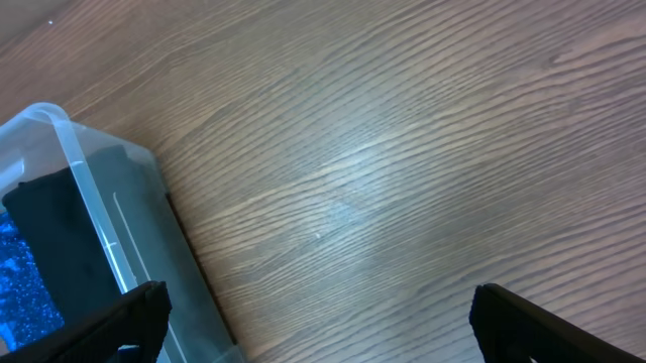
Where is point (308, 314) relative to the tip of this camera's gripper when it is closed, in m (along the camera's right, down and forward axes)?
(-0.013, 0.118, 0.279)

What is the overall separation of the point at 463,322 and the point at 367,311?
100mm

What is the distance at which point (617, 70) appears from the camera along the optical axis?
32.5cm

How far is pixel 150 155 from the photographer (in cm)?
41.5

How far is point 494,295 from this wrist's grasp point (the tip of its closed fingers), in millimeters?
47

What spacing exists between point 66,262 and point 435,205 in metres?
0.40

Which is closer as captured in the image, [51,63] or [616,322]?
[616,322]

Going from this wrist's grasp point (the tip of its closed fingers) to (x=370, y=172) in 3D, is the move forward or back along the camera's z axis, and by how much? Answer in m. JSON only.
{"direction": "forward", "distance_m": 0.274}

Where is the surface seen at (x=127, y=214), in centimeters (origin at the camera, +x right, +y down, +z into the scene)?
(-18.4, 3.3, 31.2)

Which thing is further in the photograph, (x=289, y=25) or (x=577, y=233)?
(x=289, y=25)

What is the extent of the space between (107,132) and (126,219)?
0.656ft

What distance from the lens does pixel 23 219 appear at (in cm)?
34.3

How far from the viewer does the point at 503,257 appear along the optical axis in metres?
0.34

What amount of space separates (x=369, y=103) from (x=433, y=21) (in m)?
0.11

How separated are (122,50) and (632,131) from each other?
1.984 feet

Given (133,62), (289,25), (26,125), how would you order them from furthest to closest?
(133,62) → (289,25) → (26,125)

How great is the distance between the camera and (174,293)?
32.1cm

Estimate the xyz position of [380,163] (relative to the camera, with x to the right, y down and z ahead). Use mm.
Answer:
(67, -18, 367)

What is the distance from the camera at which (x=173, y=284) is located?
1.073 feet

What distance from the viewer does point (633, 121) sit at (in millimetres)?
320

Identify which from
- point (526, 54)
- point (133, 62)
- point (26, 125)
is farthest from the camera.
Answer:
point (133, 62)

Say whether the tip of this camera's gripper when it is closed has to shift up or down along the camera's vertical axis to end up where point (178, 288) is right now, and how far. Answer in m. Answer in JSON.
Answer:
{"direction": "down", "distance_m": 0.077}

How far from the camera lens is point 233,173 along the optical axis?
40.1 centimetres

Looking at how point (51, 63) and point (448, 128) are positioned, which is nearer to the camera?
point (448, 128)

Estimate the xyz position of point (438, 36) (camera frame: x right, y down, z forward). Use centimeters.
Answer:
(13.2, -16.0, 36.2)

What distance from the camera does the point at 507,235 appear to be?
1.106ft

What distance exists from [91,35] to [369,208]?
45.3cm
